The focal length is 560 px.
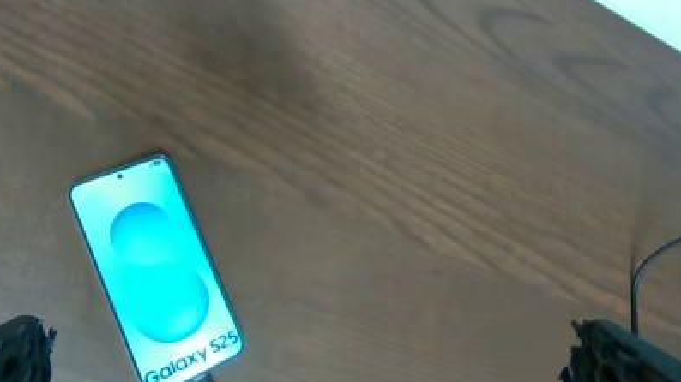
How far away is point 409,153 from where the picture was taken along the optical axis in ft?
1.579

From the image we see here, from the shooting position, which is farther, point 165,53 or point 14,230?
point 165,53

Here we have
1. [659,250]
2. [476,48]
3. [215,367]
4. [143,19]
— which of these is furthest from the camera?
[659,250]

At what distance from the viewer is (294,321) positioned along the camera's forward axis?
0.407 metres

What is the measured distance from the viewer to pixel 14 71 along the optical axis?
0.353 m

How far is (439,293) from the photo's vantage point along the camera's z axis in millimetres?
466

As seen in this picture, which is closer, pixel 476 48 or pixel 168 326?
pixel 168 326

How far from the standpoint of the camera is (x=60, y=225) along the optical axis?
34.9cm

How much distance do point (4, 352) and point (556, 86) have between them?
58.7cm

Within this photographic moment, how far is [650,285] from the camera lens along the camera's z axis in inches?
22.88

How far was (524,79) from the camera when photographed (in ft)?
1.856

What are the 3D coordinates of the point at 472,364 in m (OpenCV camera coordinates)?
(0.106, 0.139, 0.465)

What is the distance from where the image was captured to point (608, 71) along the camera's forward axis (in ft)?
2.061

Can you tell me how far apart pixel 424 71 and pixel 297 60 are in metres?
0.126

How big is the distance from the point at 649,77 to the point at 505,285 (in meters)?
0.344

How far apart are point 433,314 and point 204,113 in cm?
23.9

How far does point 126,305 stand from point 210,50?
7.74 inches

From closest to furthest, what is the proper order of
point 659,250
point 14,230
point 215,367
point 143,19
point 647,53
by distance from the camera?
1. point 14,230
2. point 215,367
3. point 143,19
4. point 659,250
5. point 647,53

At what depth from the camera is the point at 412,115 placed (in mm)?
492

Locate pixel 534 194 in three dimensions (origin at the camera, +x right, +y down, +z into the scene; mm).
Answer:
(182, 3, 537)

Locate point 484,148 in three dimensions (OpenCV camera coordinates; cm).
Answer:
(13.2, -4.0, 52.2)

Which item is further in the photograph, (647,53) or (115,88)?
(647,53)

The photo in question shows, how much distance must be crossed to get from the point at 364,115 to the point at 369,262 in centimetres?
12.3
